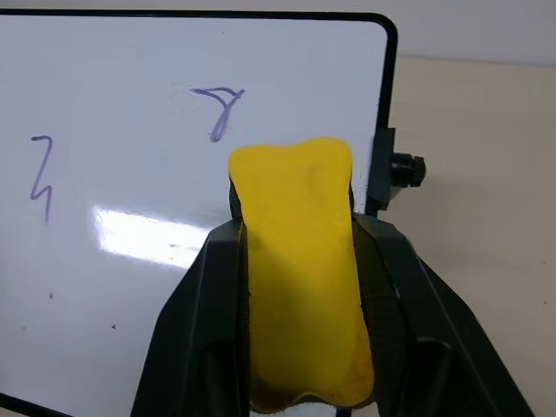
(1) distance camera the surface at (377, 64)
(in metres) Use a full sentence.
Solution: The distance between the lens and the surface at (377, 64) is 0.165 metres.
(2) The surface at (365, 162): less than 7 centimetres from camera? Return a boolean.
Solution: false
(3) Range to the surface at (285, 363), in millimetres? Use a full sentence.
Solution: The z-distance from the camera to the surface at (285, 363) is 86 millimetres.
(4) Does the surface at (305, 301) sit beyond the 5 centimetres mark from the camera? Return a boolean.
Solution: true
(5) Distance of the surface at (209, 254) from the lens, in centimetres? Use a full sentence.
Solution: Looking through the camera, the surface at (209, 254) is about 7.7 centimetres away.
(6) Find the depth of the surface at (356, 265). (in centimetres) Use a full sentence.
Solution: The range from the camera to the surface at (356, 265) is 9.4 centimetres.
